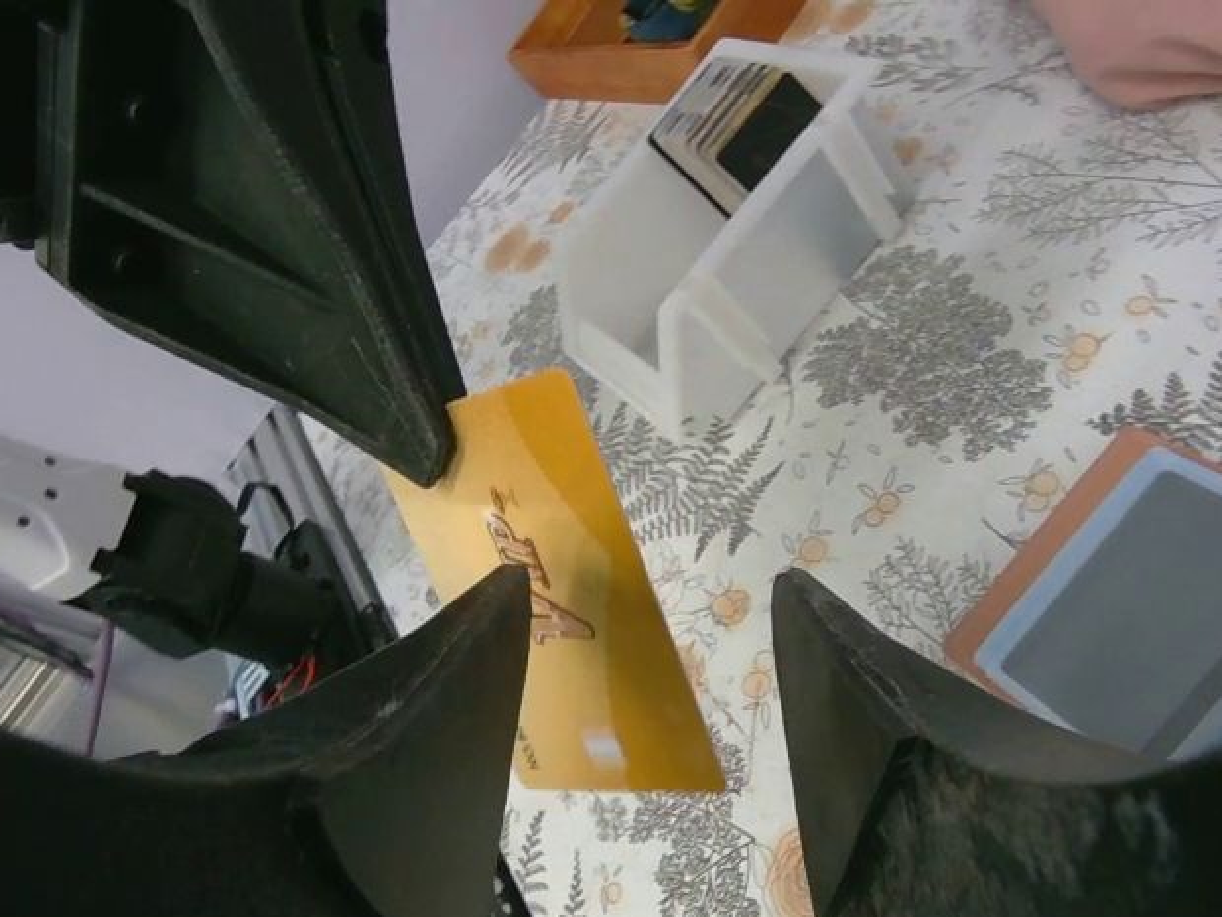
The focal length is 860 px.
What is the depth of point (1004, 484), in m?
0.322
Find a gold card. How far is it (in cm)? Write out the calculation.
Position in the image: (521, 507)
Edge pixels: (468, 399), (618, 787)
Size in the image = √((618 − 468)² + (787 − 399)²) = 416 px
Physical size ≈ 8.1 cm
Distance from the camera = focal length × physical size / size in the image = 860 × 8.1 / 416 = 16.7 cm
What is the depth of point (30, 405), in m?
0.685
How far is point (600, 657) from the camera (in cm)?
16.2
